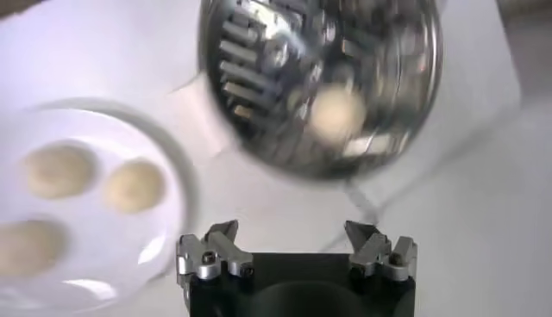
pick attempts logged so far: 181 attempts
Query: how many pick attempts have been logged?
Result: 181 attempts
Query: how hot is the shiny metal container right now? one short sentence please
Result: i can't tell its temperature from a photo.
Query: For this image, determine the depth of the spot at pixel column 305, row 127.
Result: Around 384mm
Query: What is the true 3D distance from the spot at pixel column 305, row 127 to the steamer at pixel column 404, row 51?
Result: Around 181mm
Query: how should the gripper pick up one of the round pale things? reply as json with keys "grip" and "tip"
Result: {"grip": "gentle", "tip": "close slowly around the sides and don't squeeze, it may be soft"}
Query: Would you say the steamer at pixel column 404, row 51 or the spot at pixel column 213, row 72 is farther from the camera?
Result: The steamer at pixel column 404, row 51
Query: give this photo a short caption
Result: robot gripper moving pale buns
